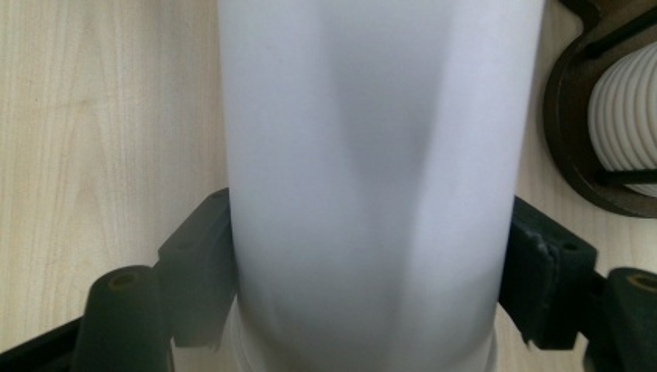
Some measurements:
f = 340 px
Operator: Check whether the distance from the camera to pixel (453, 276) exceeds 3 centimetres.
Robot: Yes.
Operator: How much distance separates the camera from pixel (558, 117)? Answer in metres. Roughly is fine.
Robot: Depth: 0.17 metres.
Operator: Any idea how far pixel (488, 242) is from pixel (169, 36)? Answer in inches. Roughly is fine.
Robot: It's about 7 inches.
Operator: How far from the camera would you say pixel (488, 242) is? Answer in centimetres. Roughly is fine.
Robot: About 6 centimetres from the camera.
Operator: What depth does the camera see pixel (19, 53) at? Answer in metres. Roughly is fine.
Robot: 0.17 metres.
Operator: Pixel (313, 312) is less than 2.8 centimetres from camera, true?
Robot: No.
